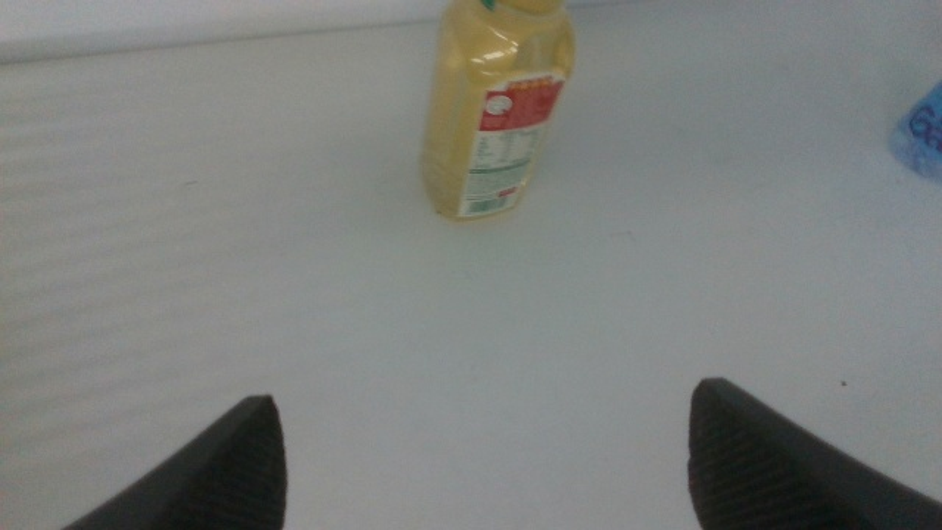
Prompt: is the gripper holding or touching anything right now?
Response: no, nothing

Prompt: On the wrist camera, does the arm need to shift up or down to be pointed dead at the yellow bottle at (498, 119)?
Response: Looks like up.

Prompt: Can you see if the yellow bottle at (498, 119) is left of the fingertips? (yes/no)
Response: No.

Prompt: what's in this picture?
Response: a yellow bottle with a red and white label stands on a pale surface, with part of a blue item at the right edge and two dark gripper fingers at the bottom.

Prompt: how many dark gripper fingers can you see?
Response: there are two of them.

